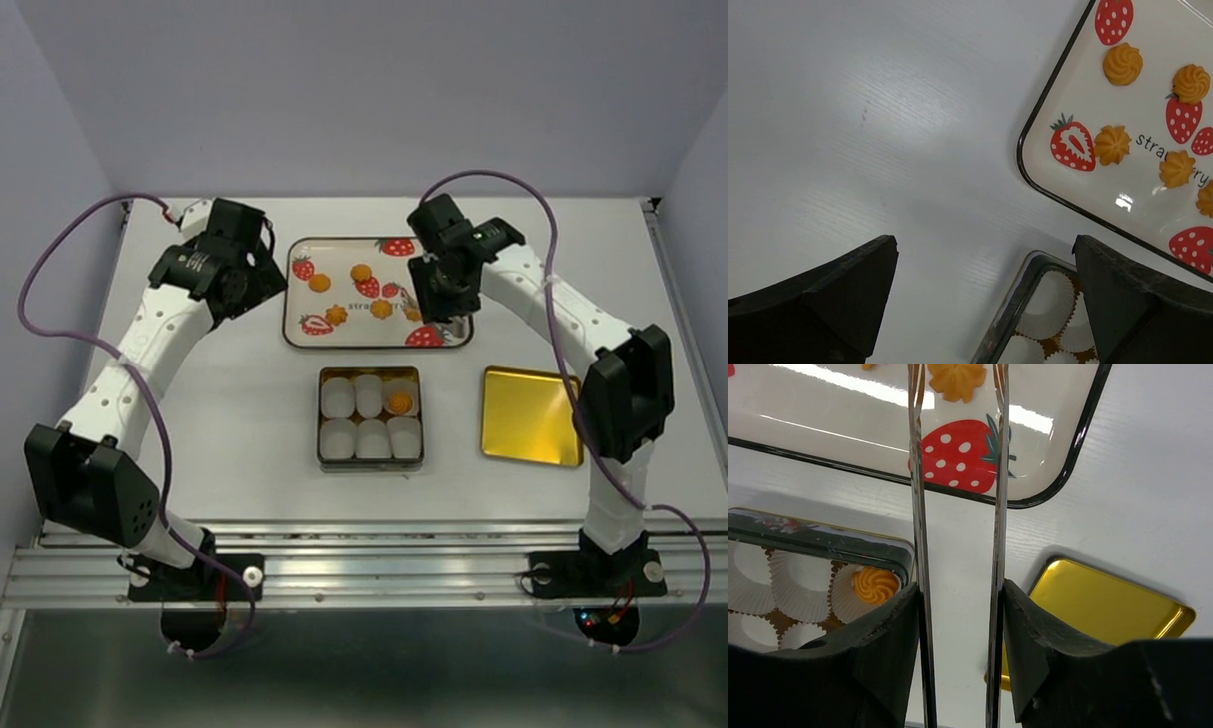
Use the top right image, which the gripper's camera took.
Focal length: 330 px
Q: To pick up the cookies seen at [1123, 64], how wide is it across? Use a full sentence.
A: The width of the cookies seen at [1123, 64] is 4.1 centimetres.
Q: how far away is the cookies seen at [1123, 64] from the camera in this shot
Use a full sentence.
A: The camera sees the cookies seen at [1123, 64] at a depth of 33.0 centimetres.
